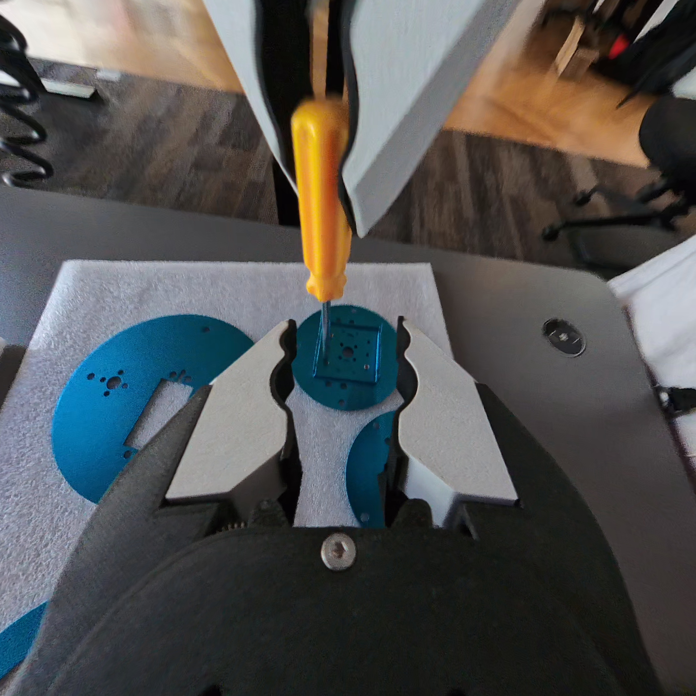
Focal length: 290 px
<question>Compute the depth of pixel [325, 129] in camera coordinates. Give it in m.</question>
<answer>That's 0.07 m.</answer>
<question>Compute the depth of pixel [232, 111] in camera coordinates. Give it in m.</question>
<answer>That's 1.51 m.</answer>
<question>Compute the depth of pixel [560, 23] in camera coordinates. Give it in m.</question>
<answer>That's 2.65 m.</answer>
<question>Compute the depth of pixel [0, 1] in camera coordinates. Give it in m.</question>
<answer>That's 1.70 m.</answer>
<question>Compute the depth of pixel [501, 44] in camera coordinates. Give it in m.</question>
<answer>That's 2.29 m.</answer>
<question>Compute the depth of pixel [508, 52] in camera coordinates. Give it in m.</question>
<answer>That's 2.23 m.</answer>
<question>What's the camera's distance to pixel [531, 140]? Give it in m.</question>
<answer>1.72 m.</answer>
